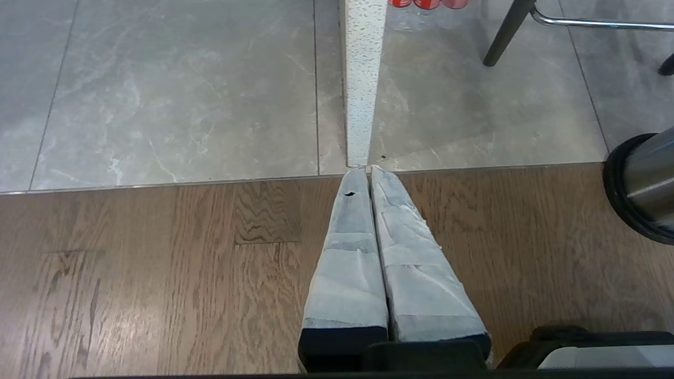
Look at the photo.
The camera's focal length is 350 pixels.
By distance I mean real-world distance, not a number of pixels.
[request] How far is it from point <556, 73> over to point <92, 195>?
[reply] 1.042 m
[request] Which is closer to where the photo was taken from, point <556, 73> or point <635, 295>?
[reply] point <635, 295>
[request] Distance of point <245, 317> relative to point <212, 23>?
[reply] 0.702 m
